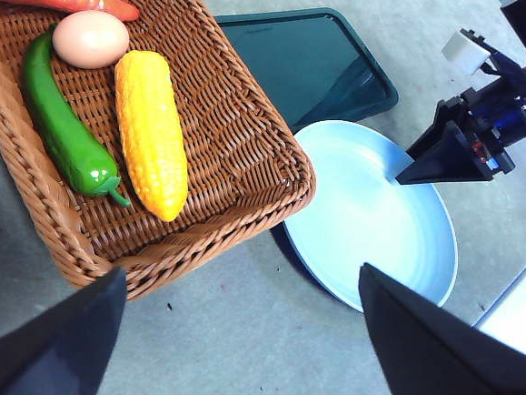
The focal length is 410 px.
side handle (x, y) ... Not in view
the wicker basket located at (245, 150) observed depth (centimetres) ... 34.7
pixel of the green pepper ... (64, 130)
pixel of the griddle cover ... Can't see any griddle cover
